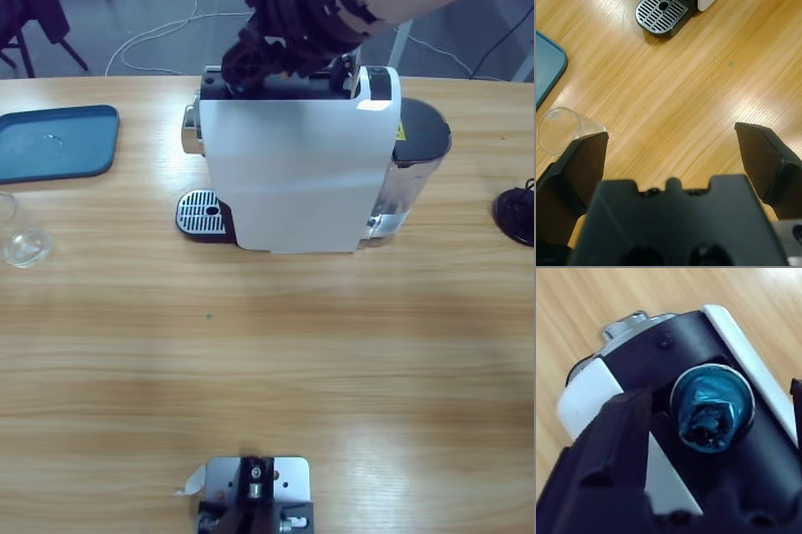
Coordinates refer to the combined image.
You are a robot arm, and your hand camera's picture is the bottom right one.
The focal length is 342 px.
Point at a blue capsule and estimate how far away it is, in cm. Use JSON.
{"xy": [709, 410], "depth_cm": 12.8}
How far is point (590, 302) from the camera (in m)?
0.362
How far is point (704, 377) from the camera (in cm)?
13.5
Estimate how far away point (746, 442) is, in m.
0.141
